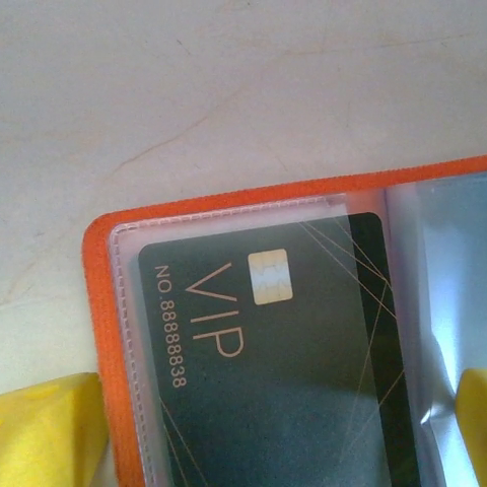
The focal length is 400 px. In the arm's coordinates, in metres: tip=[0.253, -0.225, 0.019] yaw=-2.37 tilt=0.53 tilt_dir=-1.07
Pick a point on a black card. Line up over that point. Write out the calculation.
Black card: at (274, 335)
Where the gripper would land: (280, 391)
Offset right in the image ≈ -0.002 m
Offset up in the image ≈ 0.015 m
Image right, in the arm's axes = (cos(yaw), sin(yaw)) = (cos(-2.37), sin(-2.37)) = (-0.717, -0.697)
Image up, in the arm's axes = (-sin(yaw), cos(yaw)) = (0.697, -0.717)
Move = offset right × image right + offset up × image up = -0.002 × (-0.717, -0.697) + 0.015 × (0.697, -0.717) = (0.012, -0.009) m
New position = tip + move = (0.253, -0.225) + (0.012, -0.009) = (0.265, -0.234) m
Distance to move = √(0.012² + (-0.009)²) = 0.015 m
Lined up already (within 0.02 m)? 0.015 < 0.02, so yes
